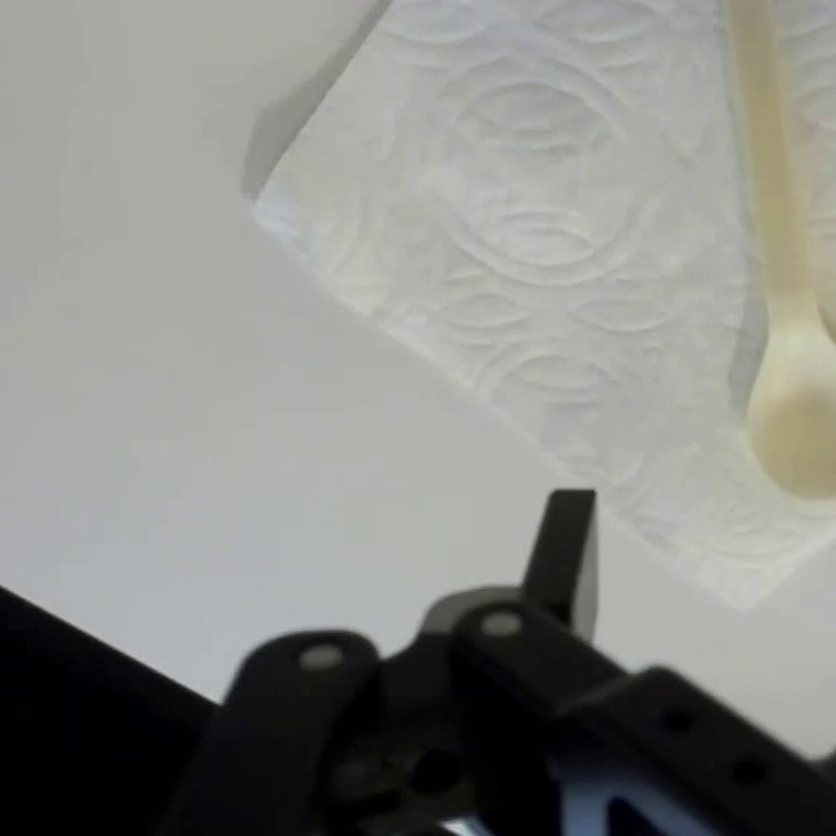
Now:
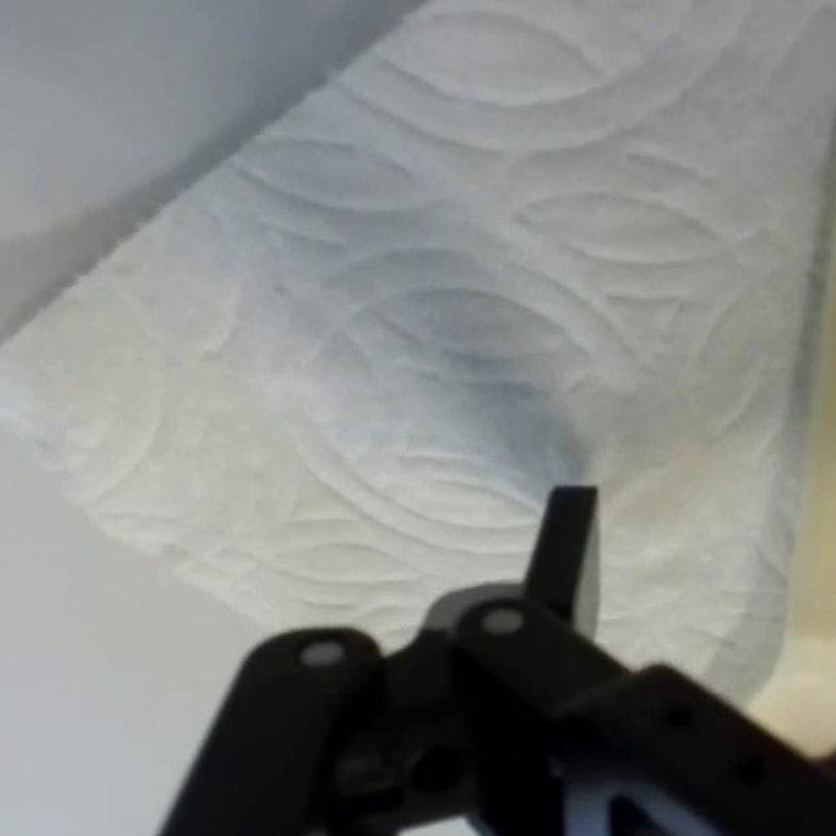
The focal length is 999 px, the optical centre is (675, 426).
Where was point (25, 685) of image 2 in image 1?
hidden
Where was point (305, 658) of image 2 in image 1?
on the gripper
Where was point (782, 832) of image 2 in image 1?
on the gripper
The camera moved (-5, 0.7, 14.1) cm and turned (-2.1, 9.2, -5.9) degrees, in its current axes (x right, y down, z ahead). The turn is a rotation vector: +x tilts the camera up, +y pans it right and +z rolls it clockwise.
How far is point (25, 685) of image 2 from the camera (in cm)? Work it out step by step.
Same point in image 1: hidden, so can't triangulate
Depth by eye ≈ 21.1 cm
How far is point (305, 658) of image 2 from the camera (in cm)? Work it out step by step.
Same point in image 1: it moves with the camera, so can't triangulate
Depth by eye ≈ 10.6 cm
